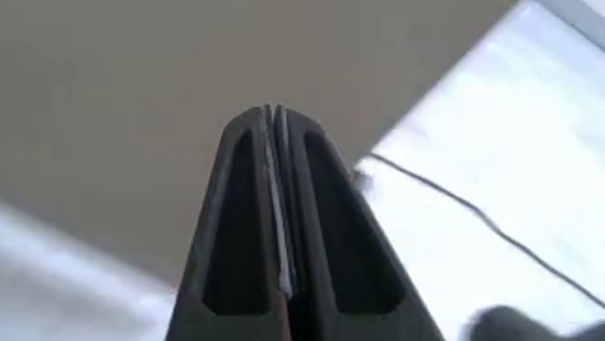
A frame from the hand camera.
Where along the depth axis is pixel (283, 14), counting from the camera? Its depth is about 39.7 centimeters.
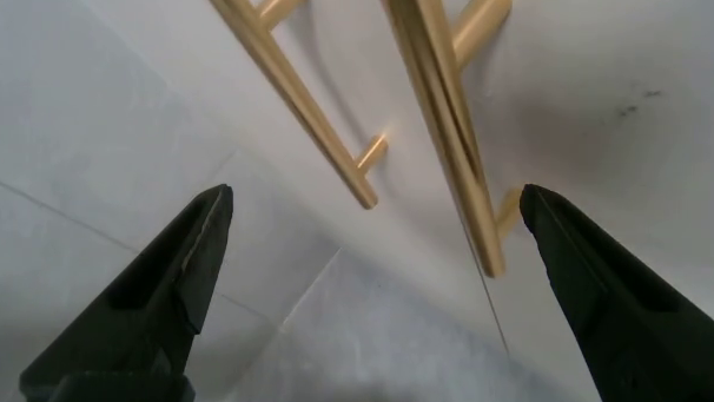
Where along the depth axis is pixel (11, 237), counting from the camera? Its depth is about 45.1 centimeters.
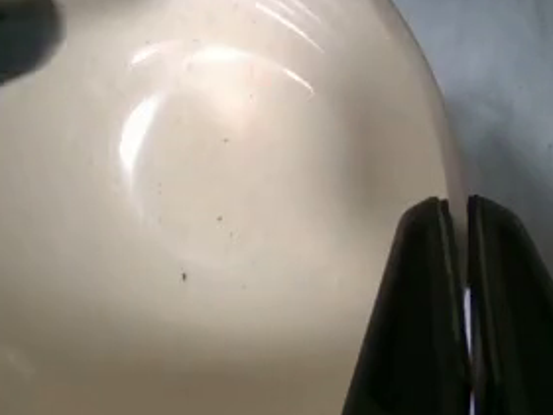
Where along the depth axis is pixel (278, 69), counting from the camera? Its depth is about 17.5 centimeters.
